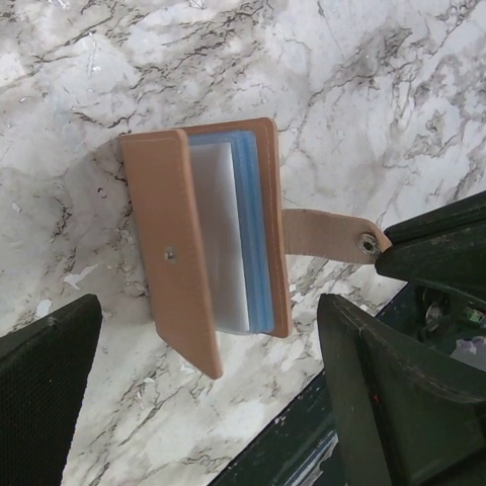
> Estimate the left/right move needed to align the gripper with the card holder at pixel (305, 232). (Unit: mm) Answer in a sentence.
Centering the tool tip on the card holder at pixel (305, 232) calls for a sideways translation of 38mm right.
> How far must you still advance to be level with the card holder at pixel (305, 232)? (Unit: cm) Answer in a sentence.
The along-axis distance from the fingertips to the card holder at pixel (305, 232) works out to 3.9cm.
